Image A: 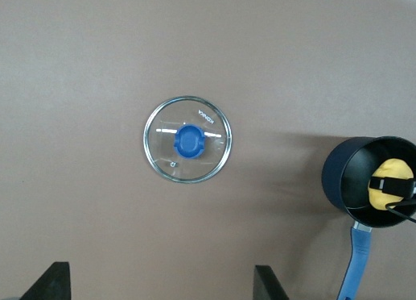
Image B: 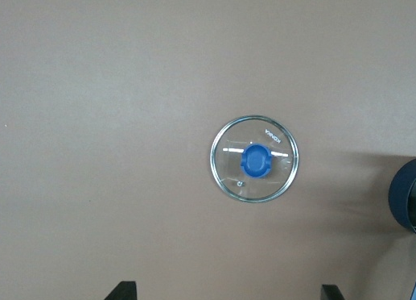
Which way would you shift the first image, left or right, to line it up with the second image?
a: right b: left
a
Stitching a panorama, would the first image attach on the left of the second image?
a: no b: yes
a
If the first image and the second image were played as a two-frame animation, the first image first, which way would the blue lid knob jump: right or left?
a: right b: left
a
